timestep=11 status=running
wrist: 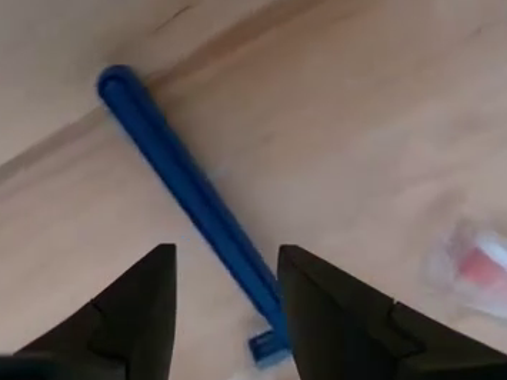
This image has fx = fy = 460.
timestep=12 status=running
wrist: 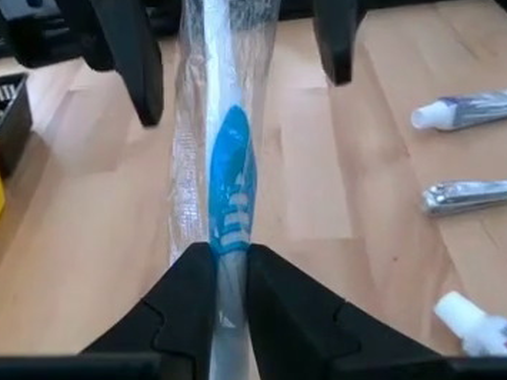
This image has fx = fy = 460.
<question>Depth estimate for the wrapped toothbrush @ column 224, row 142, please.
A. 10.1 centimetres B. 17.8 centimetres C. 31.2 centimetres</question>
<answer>A</answer>
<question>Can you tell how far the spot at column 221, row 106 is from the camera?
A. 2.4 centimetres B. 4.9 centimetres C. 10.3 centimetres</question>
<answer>C</answer>
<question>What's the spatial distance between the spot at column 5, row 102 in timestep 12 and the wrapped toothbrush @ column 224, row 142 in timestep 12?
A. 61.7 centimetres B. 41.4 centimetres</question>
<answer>B</answer>
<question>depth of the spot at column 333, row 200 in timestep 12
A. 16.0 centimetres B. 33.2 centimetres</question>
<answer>B</answer>
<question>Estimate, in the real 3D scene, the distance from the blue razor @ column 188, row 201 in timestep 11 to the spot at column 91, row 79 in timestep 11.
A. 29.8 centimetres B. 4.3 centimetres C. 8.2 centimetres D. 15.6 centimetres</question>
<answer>B</answer>
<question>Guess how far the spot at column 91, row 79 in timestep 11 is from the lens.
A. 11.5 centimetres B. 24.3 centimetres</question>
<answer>A</answer>
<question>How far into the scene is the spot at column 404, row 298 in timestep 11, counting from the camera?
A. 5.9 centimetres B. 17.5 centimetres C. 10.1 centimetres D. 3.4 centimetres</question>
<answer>B</answer>
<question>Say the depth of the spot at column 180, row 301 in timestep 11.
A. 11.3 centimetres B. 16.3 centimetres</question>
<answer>B</answer>
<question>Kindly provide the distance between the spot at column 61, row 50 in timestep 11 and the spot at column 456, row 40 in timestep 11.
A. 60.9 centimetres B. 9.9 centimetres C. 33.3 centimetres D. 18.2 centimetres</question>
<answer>B</answer>
